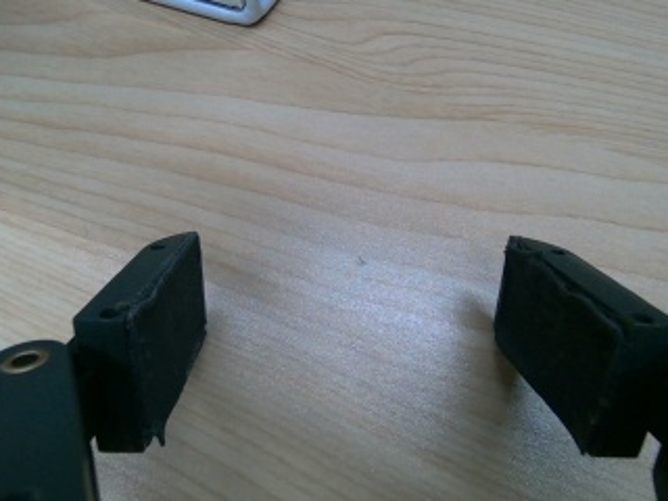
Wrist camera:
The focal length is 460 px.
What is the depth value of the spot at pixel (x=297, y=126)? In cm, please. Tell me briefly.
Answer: The range from the camera to the spot at pixel (x=297, y=126) is 13.5 centimetres.
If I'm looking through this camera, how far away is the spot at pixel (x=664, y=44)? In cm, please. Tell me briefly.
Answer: Seen from the camera, the spot at pixel (x=664, y=44) lies at a depth of 15.9 centimetres.
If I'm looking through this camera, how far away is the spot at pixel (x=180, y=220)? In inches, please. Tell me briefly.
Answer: The spot at pixel (x=180, y=220) appears at a camera distance of 4.6 inches.
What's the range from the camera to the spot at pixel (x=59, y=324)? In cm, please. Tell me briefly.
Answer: From where the picture was taken, the spot at pixel (x=59, y=324) is about 10.3 centimetres away.
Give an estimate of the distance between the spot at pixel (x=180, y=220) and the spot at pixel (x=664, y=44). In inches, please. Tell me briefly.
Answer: Between the spot at pixel (x=180, y=220) and the spot at pixel (x=664, y=44), the distance is 6.7 inches.
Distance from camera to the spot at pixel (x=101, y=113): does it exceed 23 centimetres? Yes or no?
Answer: No.
